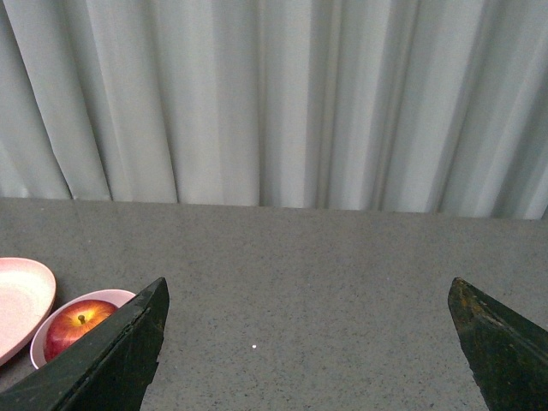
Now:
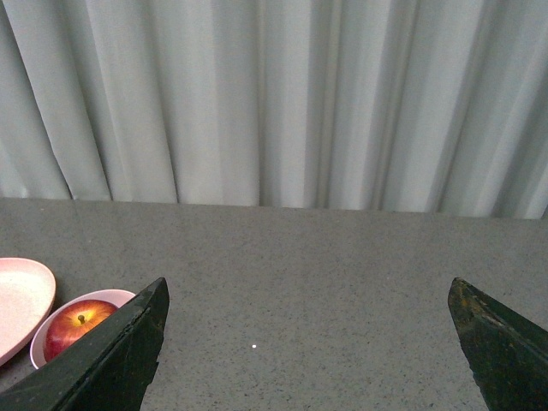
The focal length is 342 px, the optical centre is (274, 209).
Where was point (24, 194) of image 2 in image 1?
[24, 194]
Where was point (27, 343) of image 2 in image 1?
[27, 343]
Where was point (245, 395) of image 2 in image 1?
[245, 395]
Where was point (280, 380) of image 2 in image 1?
[280, 380]
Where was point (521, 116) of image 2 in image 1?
[521, 117]
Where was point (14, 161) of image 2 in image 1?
[13, 160]
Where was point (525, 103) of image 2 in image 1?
[525, 103]
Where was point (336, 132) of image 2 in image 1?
[337, 132]
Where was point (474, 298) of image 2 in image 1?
on the gripper
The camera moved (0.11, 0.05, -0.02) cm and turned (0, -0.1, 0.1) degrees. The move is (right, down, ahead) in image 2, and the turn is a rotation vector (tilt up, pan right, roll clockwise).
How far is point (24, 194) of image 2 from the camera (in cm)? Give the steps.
Same point in image 1: (24, 194)
Lens distortion: small
Corrected for the turn = (24, 194) rotated by (0, 0.1, -0.1) degrees = (25, 194)
Parallax in x = 25 - 24 = 1 px, too small to triangulate
Depth by eye ≈ 72.8 cm
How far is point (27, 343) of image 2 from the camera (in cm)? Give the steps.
Same point in image 1: (27, 343)
Lens distortion: small
Corrected for the turn = (27, 343) rotated by (0, 0.1, -0.1) degrees = (28, 343)
Parallax in x = 28 - 27 = 1 px, too small to triangulate
Depth by eye ≈ 42.3 cm
